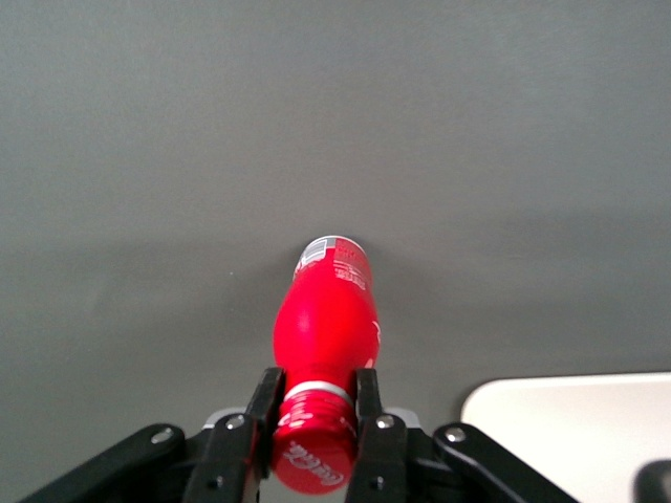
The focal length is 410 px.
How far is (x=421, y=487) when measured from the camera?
0.096m

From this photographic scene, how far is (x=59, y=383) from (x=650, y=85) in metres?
0.470

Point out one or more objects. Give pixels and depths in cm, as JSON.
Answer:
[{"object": "coke bottle", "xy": [320, 334], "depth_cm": 16.1}]

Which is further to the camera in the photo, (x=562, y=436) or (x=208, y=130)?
(x=562, y=436)

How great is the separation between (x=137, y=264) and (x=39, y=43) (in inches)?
5.83

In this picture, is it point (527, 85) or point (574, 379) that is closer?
point (527, 85)

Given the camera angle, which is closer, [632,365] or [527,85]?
[527,85]

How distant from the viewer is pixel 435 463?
9.7 cm

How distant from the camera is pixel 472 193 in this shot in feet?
0.907

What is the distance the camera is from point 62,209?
273 millimetres

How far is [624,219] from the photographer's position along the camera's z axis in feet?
0.932

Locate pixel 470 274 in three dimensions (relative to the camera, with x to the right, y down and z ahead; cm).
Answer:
(9.4, 1.6, 29.1)

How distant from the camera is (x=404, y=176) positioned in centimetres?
27.2

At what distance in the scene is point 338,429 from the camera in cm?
11.9

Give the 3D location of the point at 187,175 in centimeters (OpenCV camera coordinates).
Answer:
(-10.2, -5.1, 26.9)

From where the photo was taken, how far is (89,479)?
3.49 inches

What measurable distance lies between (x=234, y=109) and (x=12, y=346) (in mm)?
243

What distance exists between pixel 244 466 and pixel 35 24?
291 mm
